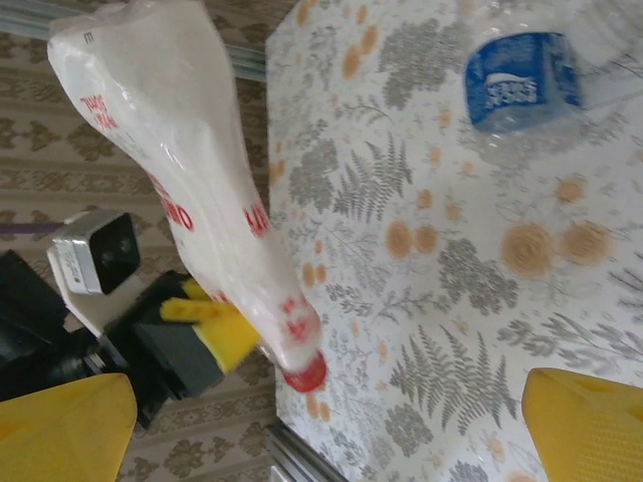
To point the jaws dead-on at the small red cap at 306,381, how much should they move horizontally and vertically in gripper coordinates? You'd move 1.1 centimetres left and 11.2 centimetres down.
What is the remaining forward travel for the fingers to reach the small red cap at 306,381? Approx. 11.6 centimetres.
